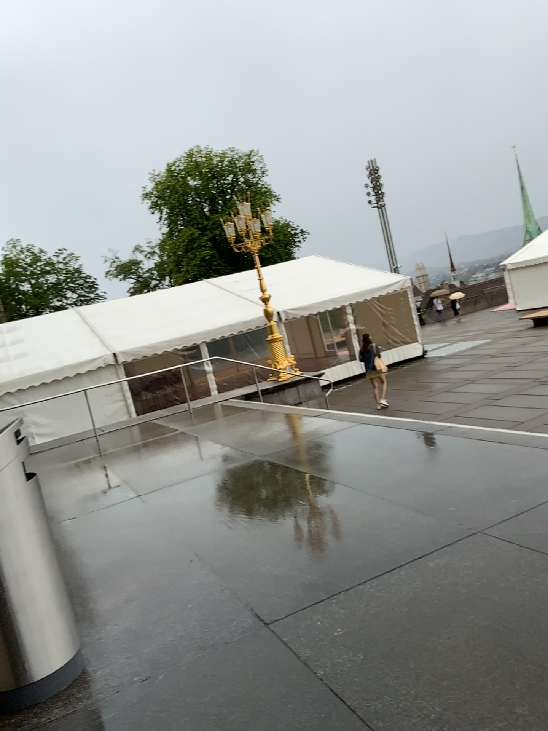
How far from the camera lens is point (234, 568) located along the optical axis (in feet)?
12.3

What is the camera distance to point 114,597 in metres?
3.69

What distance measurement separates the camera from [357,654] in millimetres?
2596

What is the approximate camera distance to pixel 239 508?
4797 mm

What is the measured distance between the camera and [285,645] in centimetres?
279

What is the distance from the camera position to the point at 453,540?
11.5ft

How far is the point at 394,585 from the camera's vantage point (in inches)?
123

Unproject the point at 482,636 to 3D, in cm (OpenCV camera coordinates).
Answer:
(85, 112, 251)

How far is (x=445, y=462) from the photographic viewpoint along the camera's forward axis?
16.3 ft

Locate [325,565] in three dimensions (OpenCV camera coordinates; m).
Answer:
(0.29, 1.17, 3.54)

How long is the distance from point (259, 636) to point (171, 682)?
0.45m

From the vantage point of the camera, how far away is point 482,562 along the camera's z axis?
3.15 metres

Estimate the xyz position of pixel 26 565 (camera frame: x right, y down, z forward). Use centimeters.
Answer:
(-113, 91, 276)

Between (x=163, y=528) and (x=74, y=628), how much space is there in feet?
4.79
